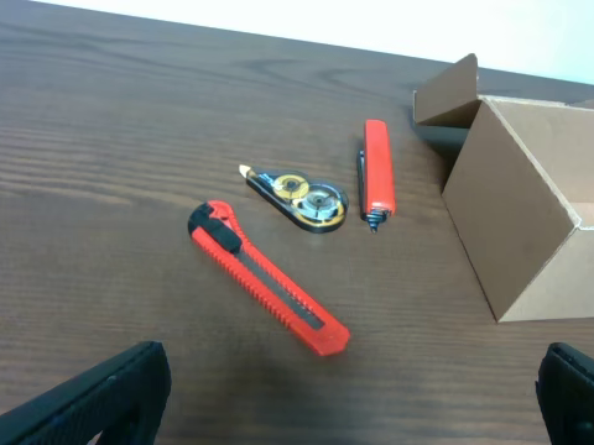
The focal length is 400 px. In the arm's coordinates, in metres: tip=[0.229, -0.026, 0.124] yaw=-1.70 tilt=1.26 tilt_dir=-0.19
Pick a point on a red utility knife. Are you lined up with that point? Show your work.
Red utility knife: pixel (214, 229)
Spot straight below the gripper: below the image
Error right in the image ≈ -0.073 m
Error up in the image ≈ 0.151 m
Image right, in the arm's axes = (cos(yaw), sin(yaw)) = (cos(-1.70), sin(-1.70)) = (-0.129, -0.992)
Image up, in the arm's axes = (-sin(yaw), cos(yaw)) = (0.992, -0.129)
Move = error right × image right + error up × image up = -0.073 × (-0.129, -0.992) + 0.151 × (0.992, -0.129) = (0.159, 0.053) m
New position = tip + move = (0.229, -0.026) + (0.159, 0.053) = (0.388, 0.027) m
Distance to move = √(0.159² + 0.053²) = 0.168 m
Lined up (within 0.02 m)? 0.168 ≥ 0.02, so no
